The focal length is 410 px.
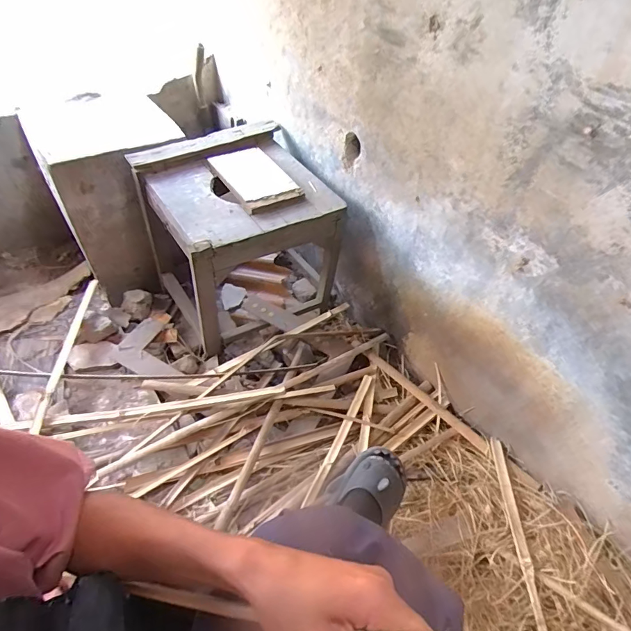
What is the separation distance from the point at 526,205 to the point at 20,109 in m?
2.09

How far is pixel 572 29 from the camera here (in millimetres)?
565

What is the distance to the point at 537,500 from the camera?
92.9 centimetres

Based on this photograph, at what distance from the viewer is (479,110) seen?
71.8 centimetres

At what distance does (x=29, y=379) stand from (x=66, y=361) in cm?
9.4

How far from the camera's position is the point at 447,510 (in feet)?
3.07

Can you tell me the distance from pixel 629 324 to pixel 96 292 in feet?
4.46

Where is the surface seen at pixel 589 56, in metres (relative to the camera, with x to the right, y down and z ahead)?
(0.372, -0.352, 0.559)

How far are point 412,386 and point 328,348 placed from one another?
0.26 meters

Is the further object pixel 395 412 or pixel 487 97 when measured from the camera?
pixel 395 412

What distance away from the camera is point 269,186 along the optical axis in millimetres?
1028

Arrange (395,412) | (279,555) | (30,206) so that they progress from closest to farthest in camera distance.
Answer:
(279,555) → (395,412) → (30,206)

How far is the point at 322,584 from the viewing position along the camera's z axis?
0.919 feet

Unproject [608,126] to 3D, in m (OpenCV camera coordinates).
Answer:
(0.411, -0.265, 0.578)

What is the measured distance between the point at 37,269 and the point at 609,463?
169.2 cm

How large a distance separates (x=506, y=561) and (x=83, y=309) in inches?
50.03

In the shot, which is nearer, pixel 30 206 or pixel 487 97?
pixel 487 97

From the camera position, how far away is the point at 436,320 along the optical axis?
1040 mm

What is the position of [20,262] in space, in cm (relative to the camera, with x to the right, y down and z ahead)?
(-100.1, -18.0, 139.6)

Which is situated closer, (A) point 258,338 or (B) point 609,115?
(B) point 609,115

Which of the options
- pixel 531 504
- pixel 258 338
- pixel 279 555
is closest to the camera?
pixel 279 555

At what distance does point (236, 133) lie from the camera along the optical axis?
1181 millimetres

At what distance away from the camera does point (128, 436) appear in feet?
3.36
